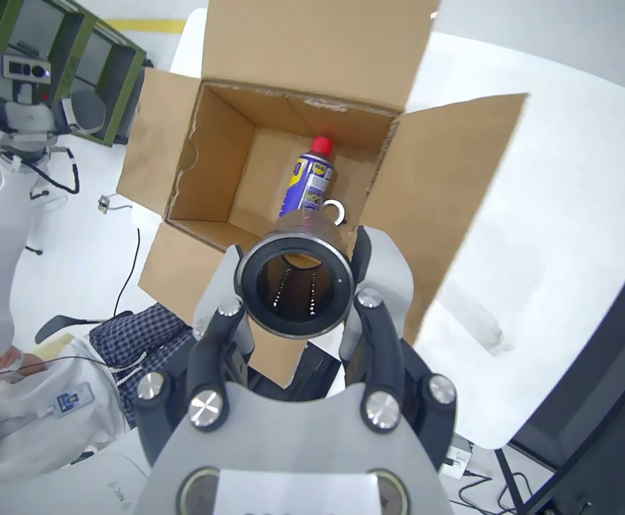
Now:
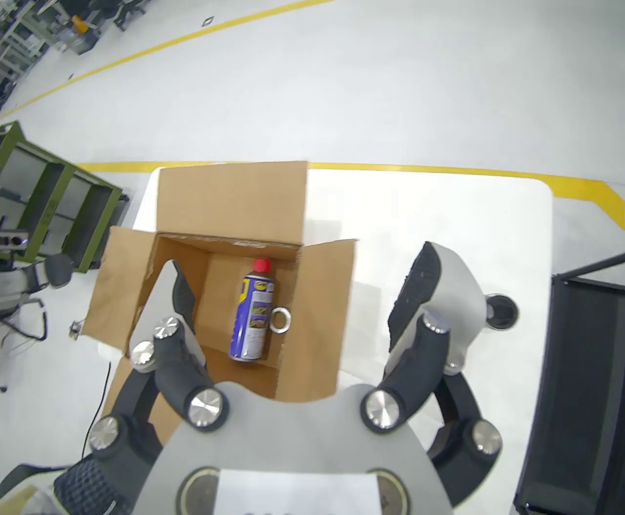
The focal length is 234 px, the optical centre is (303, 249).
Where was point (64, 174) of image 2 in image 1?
[83, 27]
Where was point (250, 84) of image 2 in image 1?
out of view
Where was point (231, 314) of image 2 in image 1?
[275, 199]
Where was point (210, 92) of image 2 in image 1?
out of view
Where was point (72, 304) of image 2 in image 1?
[99, 177]
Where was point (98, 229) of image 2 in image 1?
[122, 99]
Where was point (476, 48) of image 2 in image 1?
out of view
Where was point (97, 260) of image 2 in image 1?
[122, 134]
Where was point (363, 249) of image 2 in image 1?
hidden
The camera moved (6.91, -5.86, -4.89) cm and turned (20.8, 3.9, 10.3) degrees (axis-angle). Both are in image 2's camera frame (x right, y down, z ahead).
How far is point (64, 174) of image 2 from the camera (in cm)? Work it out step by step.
Same point in image 1: (83, 27)
Lens distortion: too large to triangulate
Depth ≈ 129.4 cm
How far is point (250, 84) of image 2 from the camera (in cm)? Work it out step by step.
Same point in image 1: out of view, so can't triangulate
Depth ≈ 168.1 cm
